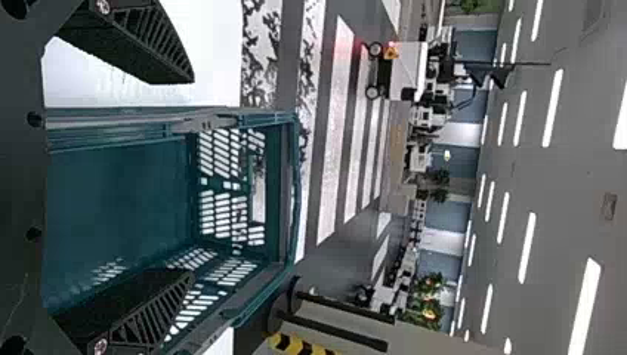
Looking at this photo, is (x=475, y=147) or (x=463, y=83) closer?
(x=463, y=83)

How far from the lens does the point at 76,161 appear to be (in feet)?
0.968

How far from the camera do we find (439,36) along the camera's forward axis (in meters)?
7.705

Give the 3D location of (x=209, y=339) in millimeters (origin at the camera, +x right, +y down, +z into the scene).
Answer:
(-91, 143, 278)

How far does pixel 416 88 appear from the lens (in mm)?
4007

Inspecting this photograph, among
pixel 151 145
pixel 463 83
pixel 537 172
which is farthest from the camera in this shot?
pixel 463 83

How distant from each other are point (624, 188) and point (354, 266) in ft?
11.030

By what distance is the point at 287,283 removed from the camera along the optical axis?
269.8cm

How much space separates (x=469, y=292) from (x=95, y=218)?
11.983 m

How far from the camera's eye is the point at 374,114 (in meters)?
4.971

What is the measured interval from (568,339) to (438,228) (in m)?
11.111

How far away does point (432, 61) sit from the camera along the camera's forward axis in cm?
799.5

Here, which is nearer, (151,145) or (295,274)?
(151,145)

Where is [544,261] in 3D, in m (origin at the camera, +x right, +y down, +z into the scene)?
(3.360, 1.238, 4.615)

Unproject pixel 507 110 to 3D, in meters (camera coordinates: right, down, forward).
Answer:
(5.382, -1.827, 8.822)

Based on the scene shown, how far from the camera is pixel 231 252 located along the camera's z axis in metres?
0.436

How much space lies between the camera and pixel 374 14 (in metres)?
4.142

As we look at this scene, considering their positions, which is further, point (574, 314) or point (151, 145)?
point (574, 314)

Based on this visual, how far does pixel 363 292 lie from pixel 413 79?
12.395 feet

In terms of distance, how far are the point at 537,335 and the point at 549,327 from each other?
46.5cm

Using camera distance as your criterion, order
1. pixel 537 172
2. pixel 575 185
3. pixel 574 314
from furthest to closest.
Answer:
pixel 537 172 > pixel 575 185 > pixel 574 314

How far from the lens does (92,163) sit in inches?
12.16

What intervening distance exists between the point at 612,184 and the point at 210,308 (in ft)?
13.719
